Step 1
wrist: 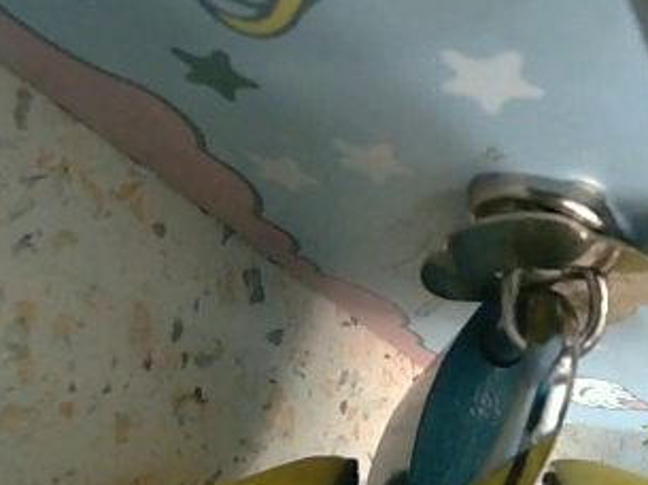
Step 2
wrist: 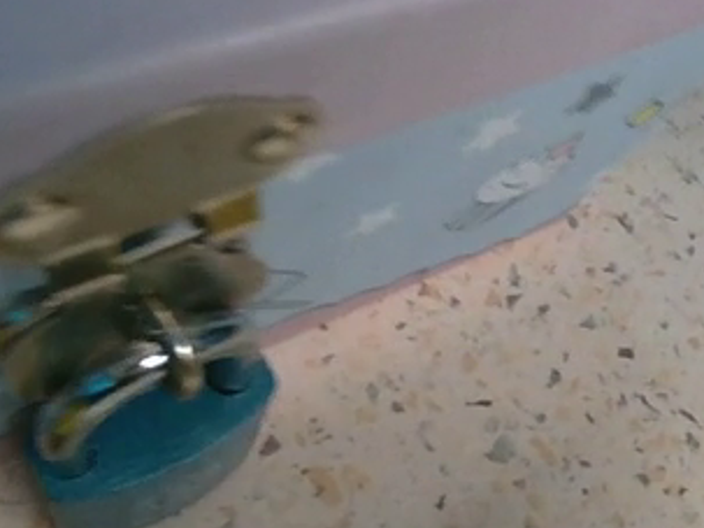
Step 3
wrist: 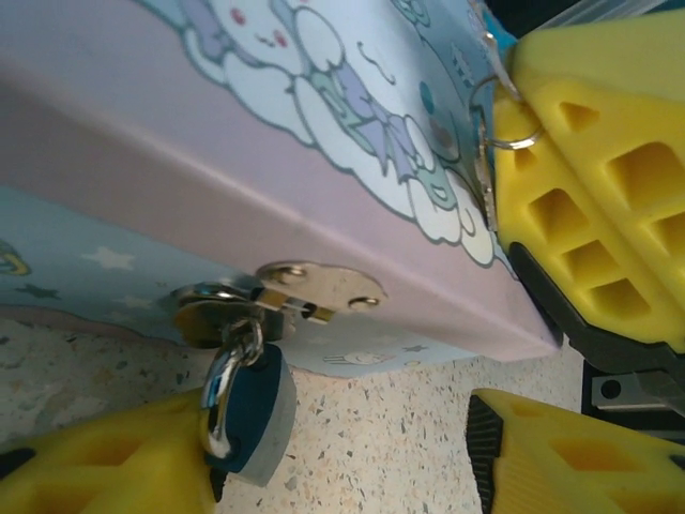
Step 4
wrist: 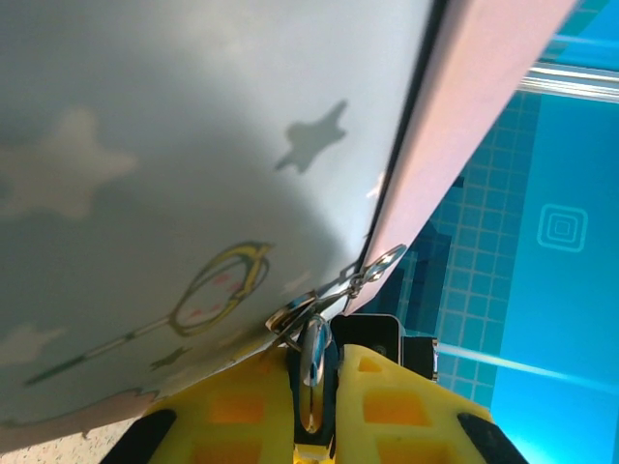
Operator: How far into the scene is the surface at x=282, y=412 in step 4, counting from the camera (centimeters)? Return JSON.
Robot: {"value_cm": 6.5}
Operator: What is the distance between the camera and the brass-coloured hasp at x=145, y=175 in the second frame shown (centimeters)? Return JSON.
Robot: {"value_cm": 5.6}
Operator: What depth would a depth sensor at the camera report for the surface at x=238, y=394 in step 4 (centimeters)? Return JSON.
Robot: {"value_cm": 7.0}
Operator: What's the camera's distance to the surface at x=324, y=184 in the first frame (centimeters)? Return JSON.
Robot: {"value_cm": 7.7}
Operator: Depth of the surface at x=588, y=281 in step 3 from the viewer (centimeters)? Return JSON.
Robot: {"value_cm": 8.7}
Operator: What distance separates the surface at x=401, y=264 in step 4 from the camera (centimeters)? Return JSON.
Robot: {"value_cm": 66.8}
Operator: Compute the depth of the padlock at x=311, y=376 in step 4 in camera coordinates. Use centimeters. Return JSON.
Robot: {"value_cm": 6.6}
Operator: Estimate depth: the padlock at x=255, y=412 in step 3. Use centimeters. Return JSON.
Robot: {"value_cm": 7.7}
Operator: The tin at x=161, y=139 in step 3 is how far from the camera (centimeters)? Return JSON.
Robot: {"value_cm": 3.6}
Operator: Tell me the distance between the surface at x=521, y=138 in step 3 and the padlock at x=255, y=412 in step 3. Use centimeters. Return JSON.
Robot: {"value_cm": 7.2}
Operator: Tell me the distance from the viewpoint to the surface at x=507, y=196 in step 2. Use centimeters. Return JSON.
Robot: {"value_cm": 11.0}
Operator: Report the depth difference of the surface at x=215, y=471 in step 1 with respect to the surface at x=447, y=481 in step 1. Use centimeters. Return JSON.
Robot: {"value_cm": 2.1}
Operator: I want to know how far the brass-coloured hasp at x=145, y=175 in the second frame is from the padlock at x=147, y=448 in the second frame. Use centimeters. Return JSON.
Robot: {"value_cm": 3.9}
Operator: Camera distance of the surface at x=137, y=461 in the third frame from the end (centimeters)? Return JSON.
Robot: {"value_cm": 8.7}
